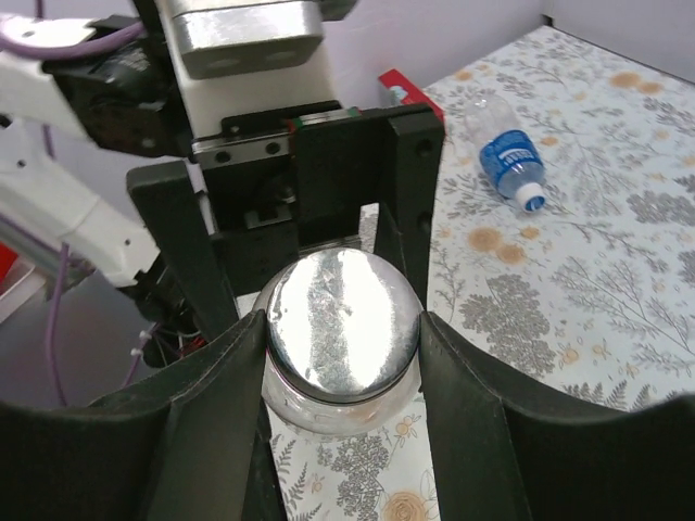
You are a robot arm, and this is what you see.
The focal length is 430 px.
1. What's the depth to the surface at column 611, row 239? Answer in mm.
Roughly 481 millimetres.
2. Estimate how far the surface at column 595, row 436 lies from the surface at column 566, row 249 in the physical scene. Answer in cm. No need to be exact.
Around 50 centimetres.
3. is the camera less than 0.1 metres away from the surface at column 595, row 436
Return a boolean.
true
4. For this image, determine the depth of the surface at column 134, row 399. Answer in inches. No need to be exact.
It's about 3 inches away.
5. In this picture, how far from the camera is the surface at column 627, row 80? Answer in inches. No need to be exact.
Roughly 25 inches from the viewpoint.
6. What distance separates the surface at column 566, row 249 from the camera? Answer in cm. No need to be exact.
Roughly 49 centimetres from the viewpoint.
